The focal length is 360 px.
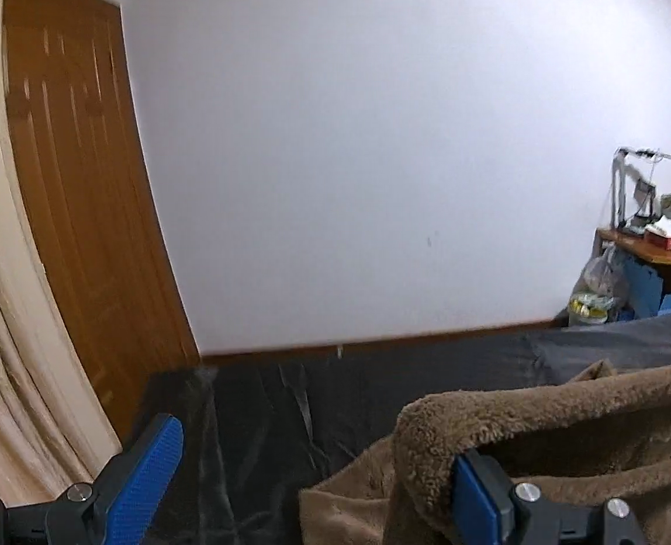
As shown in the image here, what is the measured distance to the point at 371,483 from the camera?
10.99 inches

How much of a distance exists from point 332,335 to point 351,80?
1159 mm

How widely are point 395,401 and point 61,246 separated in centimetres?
112.7

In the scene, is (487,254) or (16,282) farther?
(487,254)

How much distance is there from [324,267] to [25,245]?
119.7 cm

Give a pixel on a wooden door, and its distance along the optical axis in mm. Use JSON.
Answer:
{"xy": [87, 186], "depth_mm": 1063}

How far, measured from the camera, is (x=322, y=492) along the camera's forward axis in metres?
0.27

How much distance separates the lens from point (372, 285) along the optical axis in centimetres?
160.2

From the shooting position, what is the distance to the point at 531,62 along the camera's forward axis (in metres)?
1.17

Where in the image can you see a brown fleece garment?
[571,448]

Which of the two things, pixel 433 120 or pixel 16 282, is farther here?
pixel 433 120

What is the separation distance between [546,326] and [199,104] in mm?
1939

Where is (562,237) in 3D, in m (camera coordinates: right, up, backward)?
(1.058, 0.195, -1.424)

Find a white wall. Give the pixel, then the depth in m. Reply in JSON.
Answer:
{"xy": [395, 127], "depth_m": 1.354}

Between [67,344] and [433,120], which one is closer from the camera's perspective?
[67,344]

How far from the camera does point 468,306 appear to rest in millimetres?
1599

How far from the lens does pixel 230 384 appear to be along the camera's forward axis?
0.47 metres

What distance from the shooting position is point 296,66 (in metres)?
1.29

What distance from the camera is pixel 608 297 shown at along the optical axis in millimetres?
1346

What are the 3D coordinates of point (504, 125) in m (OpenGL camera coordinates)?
(0.710, 0.629, -1.296)
